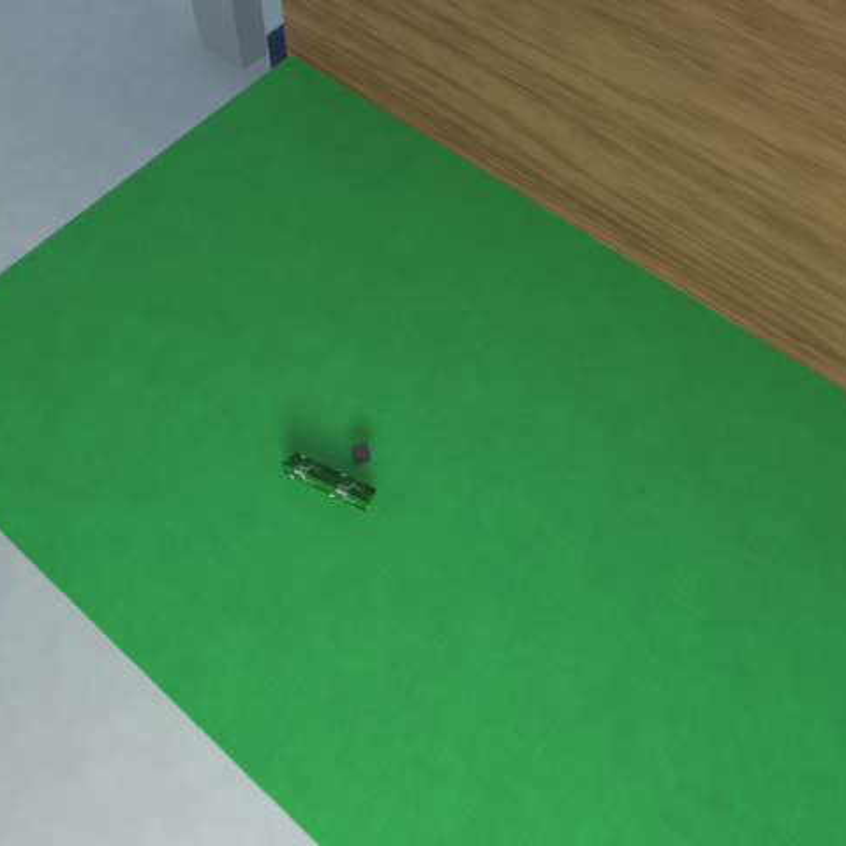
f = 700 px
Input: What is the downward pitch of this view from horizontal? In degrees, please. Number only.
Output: 64
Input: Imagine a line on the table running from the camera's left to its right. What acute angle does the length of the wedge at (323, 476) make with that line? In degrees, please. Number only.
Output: 24
